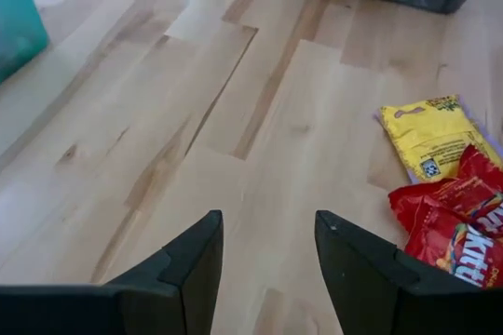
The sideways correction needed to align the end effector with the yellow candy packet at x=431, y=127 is 0.130 m right.
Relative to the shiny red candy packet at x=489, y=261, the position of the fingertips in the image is higher.
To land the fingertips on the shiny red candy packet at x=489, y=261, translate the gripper 0.128 m right, 0.050 m down and 0.043 m forward.
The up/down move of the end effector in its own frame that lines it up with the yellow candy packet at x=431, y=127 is 0.010 m up.
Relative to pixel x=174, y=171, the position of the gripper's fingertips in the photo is lower.
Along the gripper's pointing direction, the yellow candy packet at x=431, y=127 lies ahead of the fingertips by 0.124 m.
